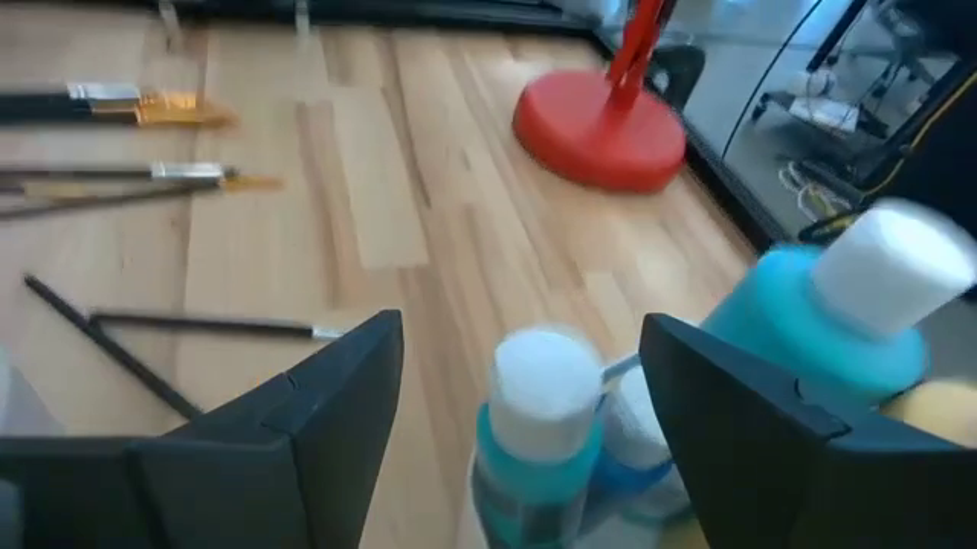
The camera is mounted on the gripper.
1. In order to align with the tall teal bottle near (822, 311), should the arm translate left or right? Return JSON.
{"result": "right"}
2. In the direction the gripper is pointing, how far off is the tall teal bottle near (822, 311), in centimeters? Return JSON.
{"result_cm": 2.4}
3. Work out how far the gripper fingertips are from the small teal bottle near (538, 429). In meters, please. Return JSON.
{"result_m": 0.017}
